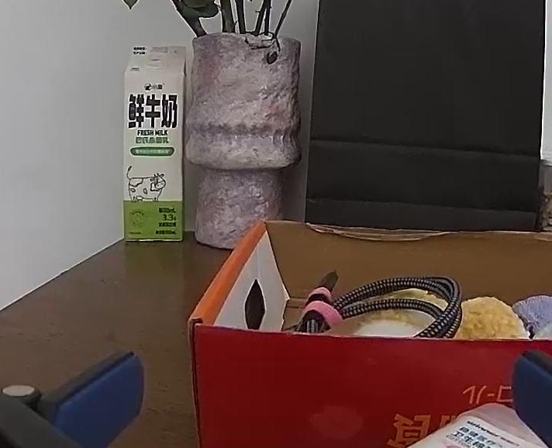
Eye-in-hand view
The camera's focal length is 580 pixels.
What distance is there between point <322, 108> and point <171, 298> (centimeters)? A rough figure will do. -> About 26 cm
distance from camera to point <349, 151> (centimeters)? A rough figure will do. -> About 61 cm
Estimate how far from the lens point <171, 298> is. Report lengths in centimeters. A rough figure will do. -> About 49 cm
What is the Euclidean distance between point <349, 151> and point <36, 249> (centimeters)? A rough figure will do. -> About 50 cm
Quick check: how far is point <260, 96> from point <252, 22> (centimeters)? A rough figure will do. -> About 10 cm
Point <260, 96> is how far from the camera (centimeters)? A rough figure will do. -> About 61 cm
